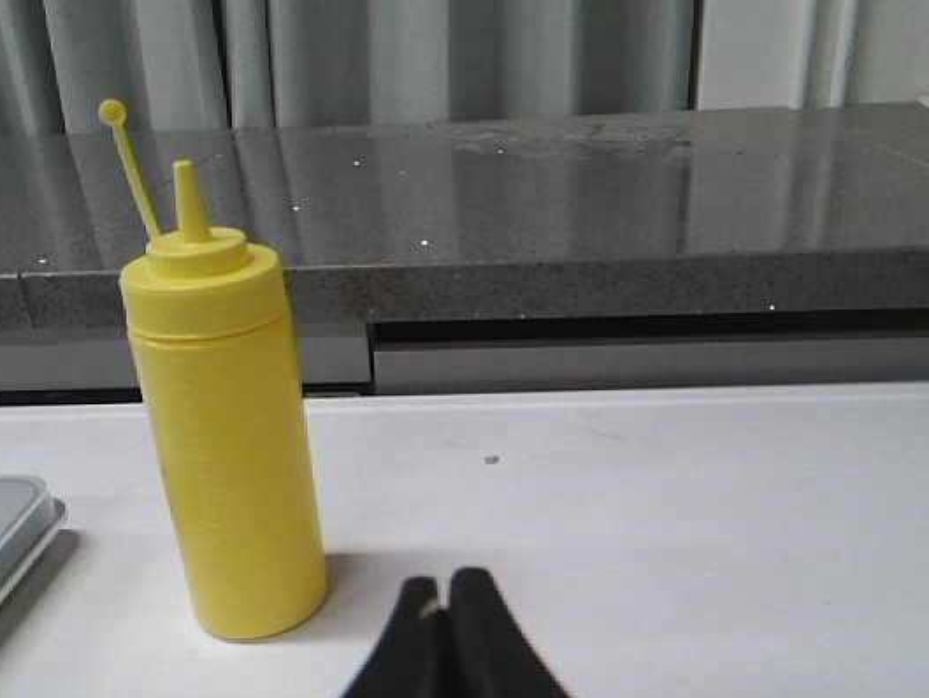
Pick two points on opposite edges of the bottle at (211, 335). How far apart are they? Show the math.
Actual span ≈ 20.0 cm
Edge pixels: (184, 163), (259, 637)
Span in pixels = √((259 − 184)² + (637 − 163)²) = 480 px
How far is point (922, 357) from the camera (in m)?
0.585
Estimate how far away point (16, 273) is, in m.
0.571
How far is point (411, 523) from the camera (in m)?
0.463
